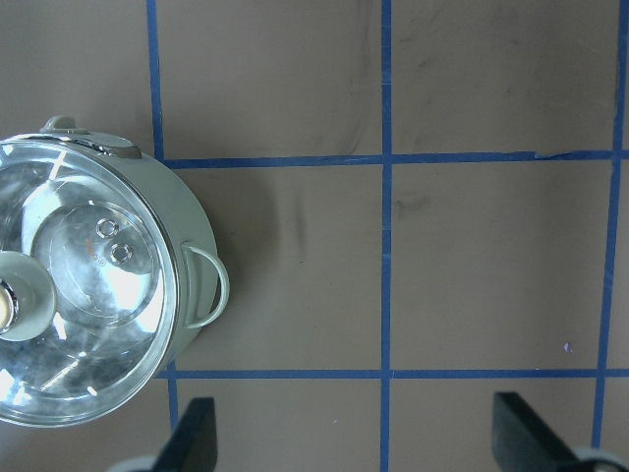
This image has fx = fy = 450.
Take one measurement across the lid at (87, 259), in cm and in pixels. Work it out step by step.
True size ~ 22.8 cm
Edge pixels: (87, 150), (87, 420)
Size in the image = 420 - 150 = 270 px
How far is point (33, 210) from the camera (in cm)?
42.6
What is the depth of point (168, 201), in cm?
39.4
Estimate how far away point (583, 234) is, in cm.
48.1
